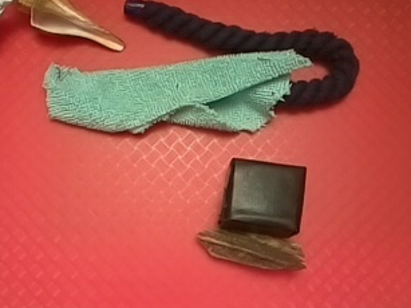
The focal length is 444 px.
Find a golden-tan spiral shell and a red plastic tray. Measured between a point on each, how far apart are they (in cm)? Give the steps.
Golden-tan spiral shell: at (66, 15), depth ≈ 30.8 cm
Red plastic tray: at (150, 276), depth ≈ 30.3 cm
Offset across the image ≈ 19.3 cm
Depth offset = 30.8 - 30.3 = 0.5 cm
Straight-line distance = sqrt(offset across the image^2 + depth offset^2) = sqrt(19.3^2 + 0.5^2) = 19.3 cm
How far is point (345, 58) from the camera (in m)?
0.303
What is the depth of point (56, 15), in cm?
30.8
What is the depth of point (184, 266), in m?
0.303
